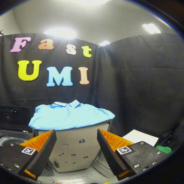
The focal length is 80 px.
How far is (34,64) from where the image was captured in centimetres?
82.5

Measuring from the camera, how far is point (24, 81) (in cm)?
76.3

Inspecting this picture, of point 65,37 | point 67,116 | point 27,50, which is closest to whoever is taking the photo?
point 67,116

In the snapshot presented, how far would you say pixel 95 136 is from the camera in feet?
1.241

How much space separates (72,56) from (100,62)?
0.477m

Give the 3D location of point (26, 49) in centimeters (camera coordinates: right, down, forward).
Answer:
(-81.5, -66.5, 72.7)

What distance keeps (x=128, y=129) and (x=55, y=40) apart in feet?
5.801

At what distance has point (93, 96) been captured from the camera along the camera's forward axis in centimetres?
134.3

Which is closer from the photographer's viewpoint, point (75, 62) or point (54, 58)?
point (54, 58)

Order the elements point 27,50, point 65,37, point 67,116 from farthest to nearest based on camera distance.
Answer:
point 65,37 → point 27,50 → point 67,116

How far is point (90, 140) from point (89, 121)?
15.1 centimetres

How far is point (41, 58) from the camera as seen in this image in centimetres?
87.0

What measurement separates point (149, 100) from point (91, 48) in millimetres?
1292

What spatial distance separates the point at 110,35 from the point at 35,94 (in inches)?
69.77

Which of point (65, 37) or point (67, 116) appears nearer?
point (67, 116)

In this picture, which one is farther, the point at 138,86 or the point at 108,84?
the point at 108,84

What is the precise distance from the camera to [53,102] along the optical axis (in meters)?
0.983

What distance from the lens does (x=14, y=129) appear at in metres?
0.377

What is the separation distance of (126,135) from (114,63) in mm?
1043

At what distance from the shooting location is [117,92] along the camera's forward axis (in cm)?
109.9

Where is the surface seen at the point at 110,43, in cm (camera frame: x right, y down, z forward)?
(34.8, -91.6, 118.5)

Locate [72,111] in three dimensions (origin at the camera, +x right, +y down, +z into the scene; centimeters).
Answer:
(-9.6, 11.6, 40.7)

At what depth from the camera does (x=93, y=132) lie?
0.362m
